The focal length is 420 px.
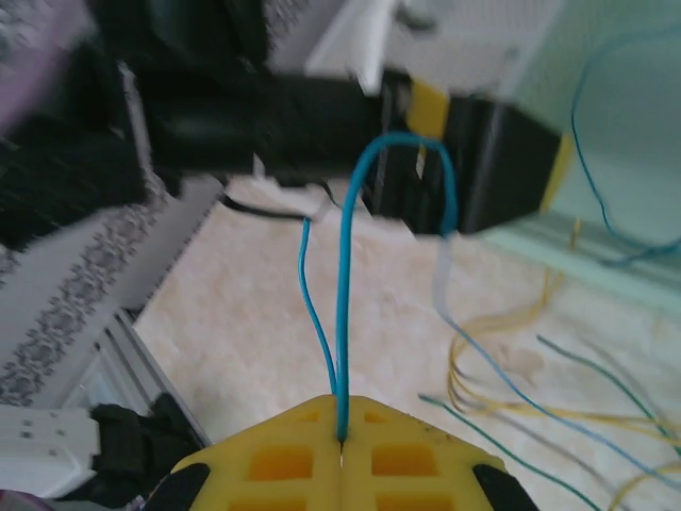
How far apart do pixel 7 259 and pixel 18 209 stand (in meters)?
0.524

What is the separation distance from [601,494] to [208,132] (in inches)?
14.01

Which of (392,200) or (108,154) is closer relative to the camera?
(108,154)

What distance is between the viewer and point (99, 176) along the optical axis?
172mm

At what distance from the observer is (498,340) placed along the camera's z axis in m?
0.378

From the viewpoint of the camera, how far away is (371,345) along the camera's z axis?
441 millimetres

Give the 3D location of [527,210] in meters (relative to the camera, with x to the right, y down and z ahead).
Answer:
(0.083, -0.022, 0.187)

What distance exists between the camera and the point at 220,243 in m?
0.638

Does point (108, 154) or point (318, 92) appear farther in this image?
point (318, 92)

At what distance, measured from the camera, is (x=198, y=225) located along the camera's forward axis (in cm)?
74.6

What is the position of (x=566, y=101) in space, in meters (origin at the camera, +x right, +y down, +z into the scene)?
(0.233, -0.164, 0.428)

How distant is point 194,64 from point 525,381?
13.33 inches

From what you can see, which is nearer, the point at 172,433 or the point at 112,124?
the point at 112,124

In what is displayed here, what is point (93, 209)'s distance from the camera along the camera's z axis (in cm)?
18.0

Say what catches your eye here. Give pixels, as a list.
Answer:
- blue cable (344, 287)

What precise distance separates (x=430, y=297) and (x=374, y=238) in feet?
0.343

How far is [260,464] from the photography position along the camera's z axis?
71 millimetres

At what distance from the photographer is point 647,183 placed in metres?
0.360
